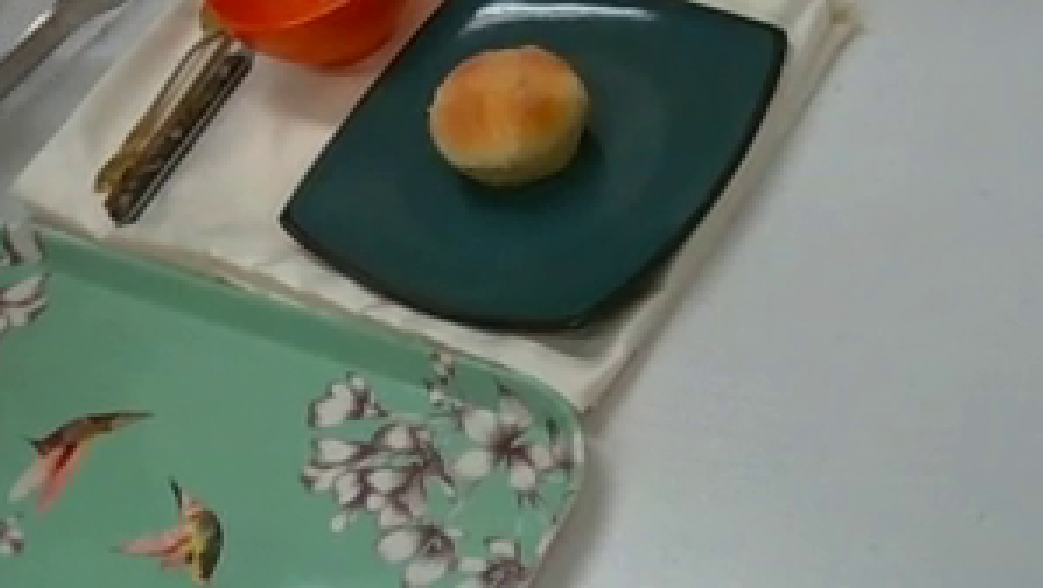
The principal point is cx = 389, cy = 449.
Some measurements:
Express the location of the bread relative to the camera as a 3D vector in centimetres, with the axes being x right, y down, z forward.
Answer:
(5.2, -14.2, 56.6)
